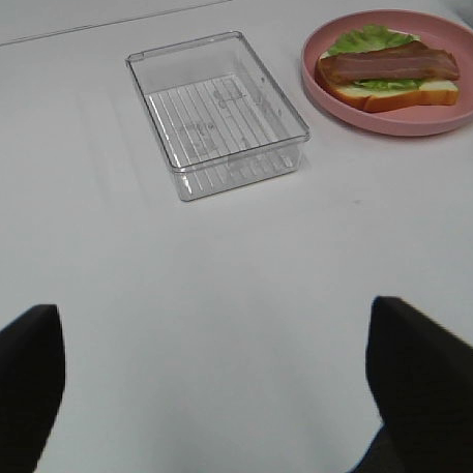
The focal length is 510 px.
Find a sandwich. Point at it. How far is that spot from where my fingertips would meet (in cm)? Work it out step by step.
Where the fingertips would meet: at (212, 336), depth ≈ 12.1 cm
Sandwich: at (378, 69), depth ≈ 54.7 cm
Ahead = object depth − fingertip depth = 54.7 − 12.1 = 42.6 cm
Right of the fingertips ≈ 17.7 cm
Down from the fingertips ≈ -17.3 cm
Total distance = √(ahead² + right² + down²) = √(42.6² + 17.7² + (-17.3)²) = 49.3 cm
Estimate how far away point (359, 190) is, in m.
0.478
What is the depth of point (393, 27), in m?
0.628
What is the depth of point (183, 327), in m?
0.391
